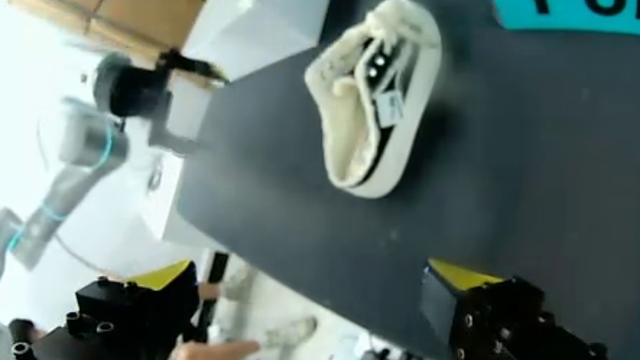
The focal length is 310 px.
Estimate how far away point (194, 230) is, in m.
1.28
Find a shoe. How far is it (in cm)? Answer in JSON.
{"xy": [376, 91], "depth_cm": 29.3}
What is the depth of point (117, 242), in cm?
136.5
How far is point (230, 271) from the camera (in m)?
1.69
